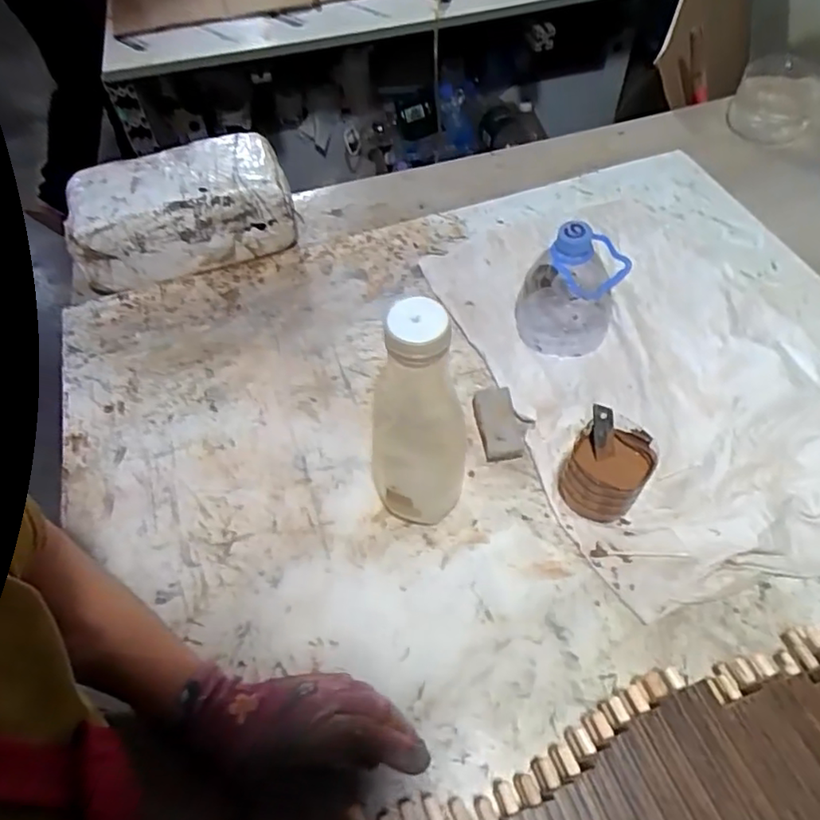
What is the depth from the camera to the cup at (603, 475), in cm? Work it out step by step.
Edge pixels: (558, 473), (652, 473)
True span parallel to the image plane ≈ 7.9 cm
Span in pixels = 652 - 558 = 94 px
Focal length ≈ 590 px
Depth = focal length · true span / span in pixels = 590 · 7.9 / 94 = 49.6 cm
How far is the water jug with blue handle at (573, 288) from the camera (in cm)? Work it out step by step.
Edge pixels: (586, 222), (536, 351)
True span parallel to the image plane ≈ 13.8 cm
Span in pixels = √((586 - 536)² + (351 - 222)²) = 138 px
Depth = focal length · true span / span in pixels = 590 · 13.8 / 138 = 59.0 cm
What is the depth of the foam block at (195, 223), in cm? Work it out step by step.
Edge pixels: (65, 241), (289, 185)
True span parallel to the image plane ≈ 27.3 cm
Span in pixels = √((289 - 65)² + (241 - 185)²) = 231 px
Depth = focal length · true span / span in pixels = 590 · 27.3 / 231 = 69.7 cm
